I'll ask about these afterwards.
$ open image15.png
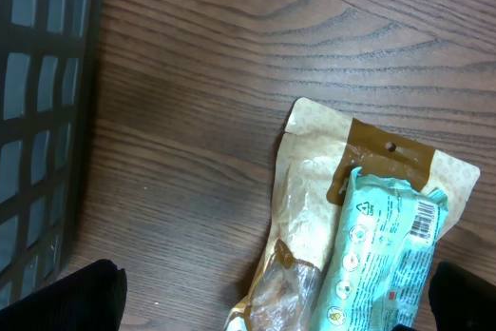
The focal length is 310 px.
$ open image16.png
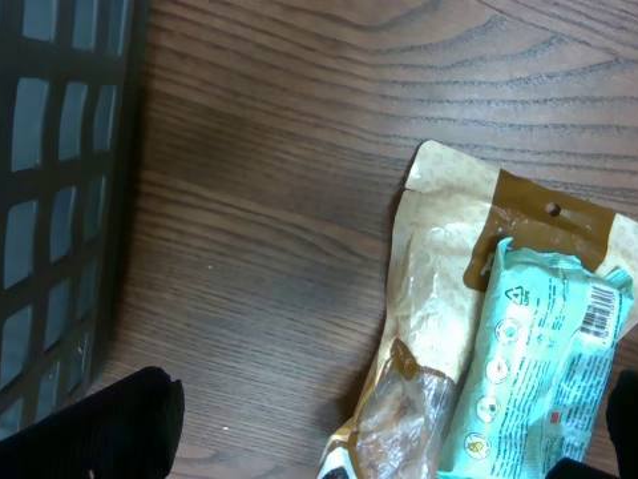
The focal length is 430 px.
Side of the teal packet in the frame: right.
